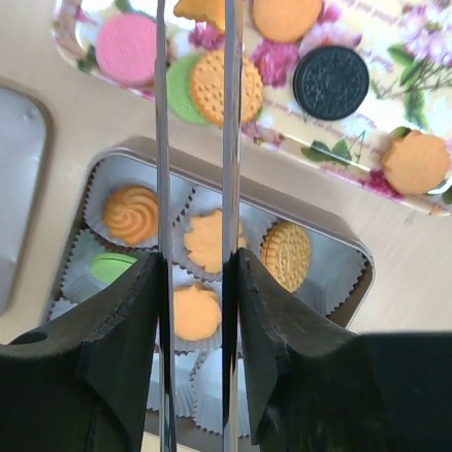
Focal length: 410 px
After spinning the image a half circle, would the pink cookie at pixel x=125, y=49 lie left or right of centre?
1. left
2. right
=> 2
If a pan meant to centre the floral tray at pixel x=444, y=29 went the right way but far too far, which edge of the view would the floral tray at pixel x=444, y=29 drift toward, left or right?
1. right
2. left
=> 2
